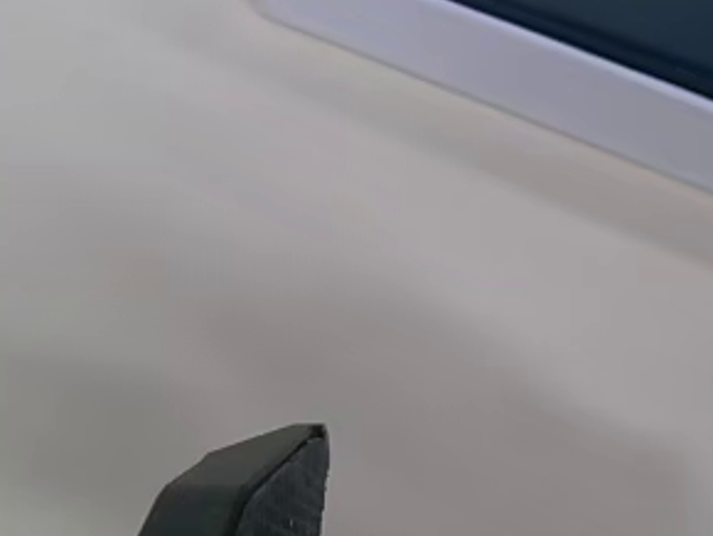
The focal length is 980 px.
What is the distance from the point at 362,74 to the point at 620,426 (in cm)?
8.7

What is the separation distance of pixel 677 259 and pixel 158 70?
102 millimetres

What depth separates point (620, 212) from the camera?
173 millimetres

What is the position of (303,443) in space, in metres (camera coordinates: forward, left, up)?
(0.094, 0.005, -0.017)

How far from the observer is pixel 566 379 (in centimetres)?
15.1

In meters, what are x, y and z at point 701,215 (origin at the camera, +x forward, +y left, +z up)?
(0.172, -0.063, 0.010)

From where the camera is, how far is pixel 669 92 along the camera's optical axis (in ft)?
0.535

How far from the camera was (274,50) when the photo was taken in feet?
0.644

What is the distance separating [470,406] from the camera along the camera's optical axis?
0.481 feet

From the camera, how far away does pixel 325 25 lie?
0.194m

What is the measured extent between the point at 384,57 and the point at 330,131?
0.80 inches

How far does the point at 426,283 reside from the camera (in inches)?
6.39

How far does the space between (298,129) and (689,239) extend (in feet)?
0.242

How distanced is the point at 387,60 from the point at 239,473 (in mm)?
127

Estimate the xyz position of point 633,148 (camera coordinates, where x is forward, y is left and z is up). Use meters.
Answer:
(0.176, -0.051, 0.022)

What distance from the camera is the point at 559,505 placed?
0.440ft

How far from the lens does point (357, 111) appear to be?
18.7 centimetres

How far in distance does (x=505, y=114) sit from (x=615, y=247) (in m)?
0.036
